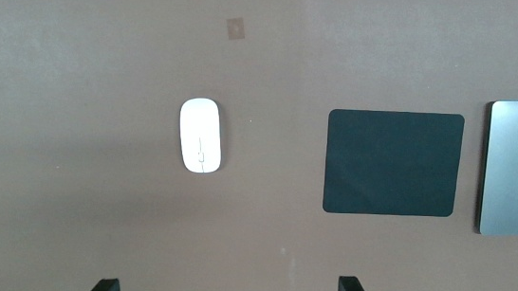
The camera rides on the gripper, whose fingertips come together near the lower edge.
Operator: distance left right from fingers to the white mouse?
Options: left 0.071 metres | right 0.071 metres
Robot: left 0.071 metres
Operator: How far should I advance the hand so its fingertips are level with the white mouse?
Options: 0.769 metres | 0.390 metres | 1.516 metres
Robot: 0.390 metres
